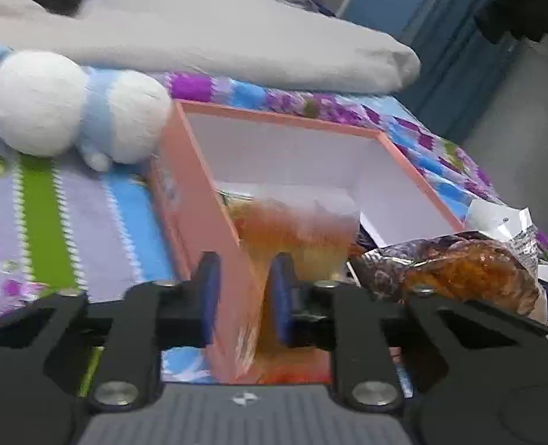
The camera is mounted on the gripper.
Q1. Tell me the distance between the surface at (259,178) and the surface at (530,178). Use centimeters.
A1. 220.9

Q2. Estimate the distance between the camera and the pink box located at (188,180). Use centimeters. (Use "can't see it" if it's out of view.)
A2. 42.3

Q3. How far is the surface at (295,167) to the surface at (62,408) (centimeters)?
A3. 58.2

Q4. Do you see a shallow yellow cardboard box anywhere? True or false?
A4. false

